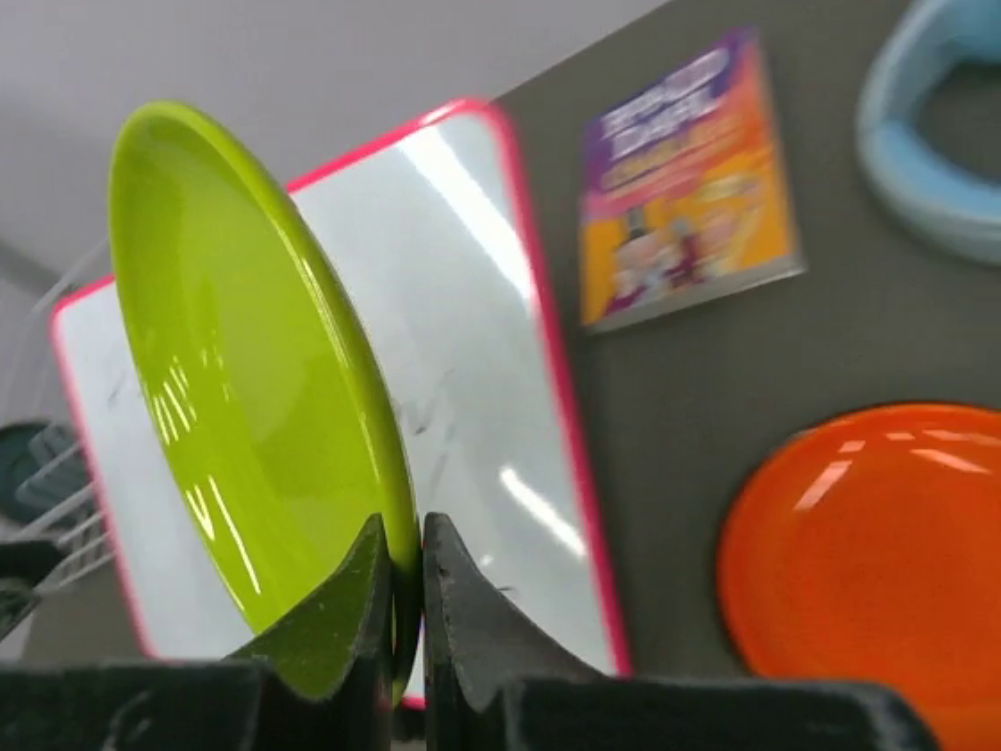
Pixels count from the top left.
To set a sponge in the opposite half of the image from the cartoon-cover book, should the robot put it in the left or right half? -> Left
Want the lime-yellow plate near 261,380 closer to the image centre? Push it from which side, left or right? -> Left
